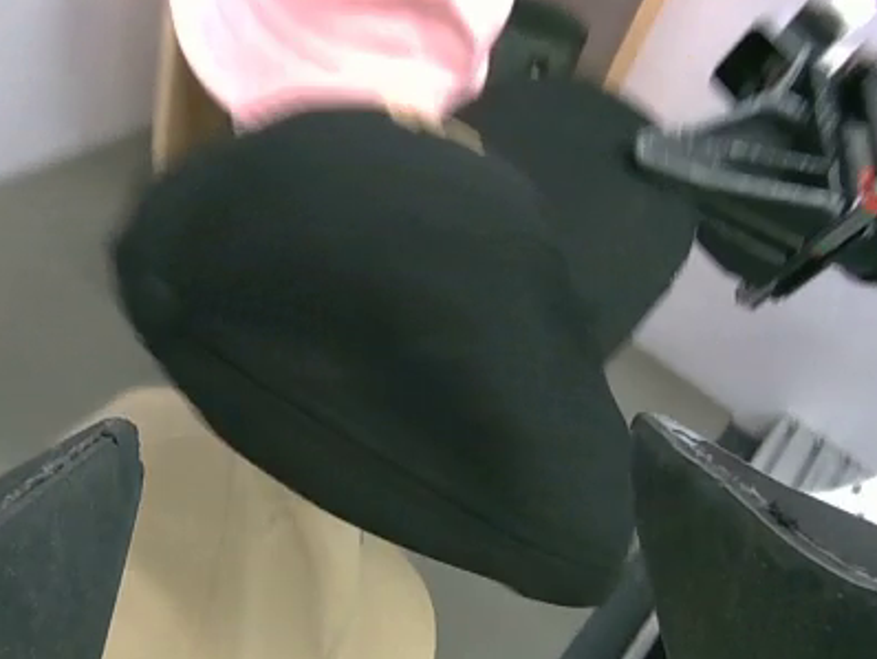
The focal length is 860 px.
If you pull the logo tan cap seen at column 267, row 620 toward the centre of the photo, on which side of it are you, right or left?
Right
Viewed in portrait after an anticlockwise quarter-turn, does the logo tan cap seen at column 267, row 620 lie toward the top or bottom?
Bottom
